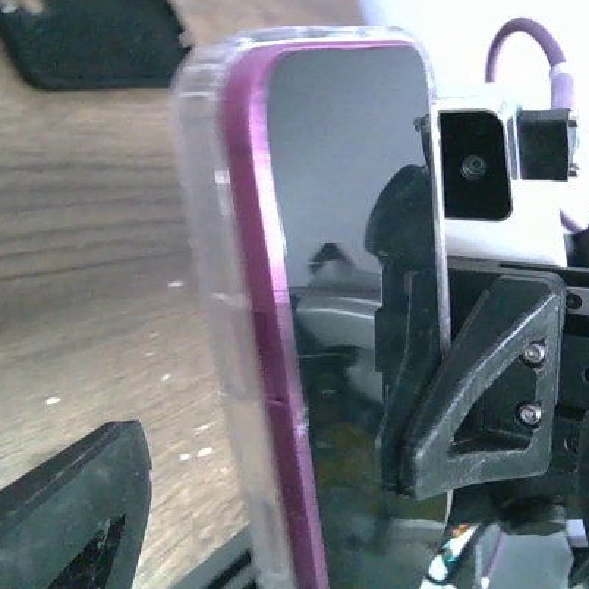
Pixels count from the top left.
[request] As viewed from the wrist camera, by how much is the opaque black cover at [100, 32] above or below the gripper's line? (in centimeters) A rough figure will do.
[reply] up 4 cm
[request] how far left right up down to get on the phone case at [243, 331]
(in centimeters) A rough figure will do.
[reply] left 2 cm / up 2 cm
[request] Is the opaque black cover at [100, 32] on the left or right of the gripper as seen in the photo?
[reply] left
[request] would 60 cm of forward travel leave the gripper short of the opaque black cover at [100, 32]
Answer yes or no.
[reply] no
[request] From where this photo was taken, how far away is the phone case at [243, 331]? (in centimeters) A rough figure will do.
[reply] 10 cm
